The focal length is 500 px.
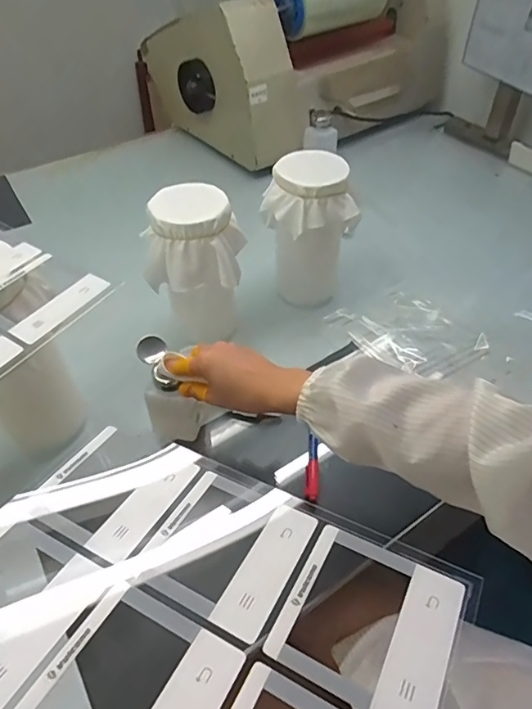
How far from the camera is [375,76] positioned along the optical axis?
1.011 m

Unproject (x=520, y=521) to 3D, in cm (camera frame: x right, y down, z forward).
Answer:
(18.7, 12.3, 36.8)

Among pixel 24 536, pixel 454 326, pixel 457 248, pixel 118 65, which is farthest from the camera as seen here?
pixel 118 65

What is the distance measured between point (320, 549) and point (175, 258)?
1.298 ft

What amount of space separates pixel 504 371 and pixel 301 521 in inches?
18.37

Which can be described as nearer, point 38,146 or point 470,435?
point 470,435

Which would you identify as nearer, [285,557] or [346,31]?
[285,557]

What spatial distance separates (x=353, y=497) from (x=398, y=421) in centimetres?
26.3

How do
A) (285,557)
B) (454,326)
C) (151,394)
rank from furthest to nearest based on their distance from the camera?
(454,326)
(151,394)
(285,557)

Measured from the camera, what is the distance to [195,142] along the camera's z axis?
1.054 m

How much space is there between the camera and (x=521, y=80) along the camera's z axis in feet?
2.850

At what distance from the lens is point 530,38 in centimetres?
80.8

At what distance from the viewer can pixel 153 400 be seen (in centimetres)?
55.9

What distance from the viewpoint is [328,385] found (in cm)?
42.8

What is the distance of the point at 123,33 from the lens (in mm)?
1694

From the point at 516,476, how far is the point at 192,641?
0.802ft

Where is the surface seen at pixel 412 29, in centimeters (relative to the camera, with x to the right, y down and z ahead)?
(30.7, -67.8, 104.4)

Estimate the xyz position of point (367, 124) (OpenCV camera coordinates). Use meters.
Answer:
(0.203, -0.457, 0.995)

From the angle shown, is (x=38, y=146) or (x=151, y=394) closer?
(x=151, y=394)

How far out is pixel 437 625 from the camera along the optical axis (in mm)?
276

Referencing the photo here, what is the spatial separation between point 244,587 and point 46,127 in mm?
2079

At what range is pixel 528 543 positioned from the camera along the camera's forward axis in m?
0.370

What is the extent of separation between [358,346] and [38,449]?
436 mm
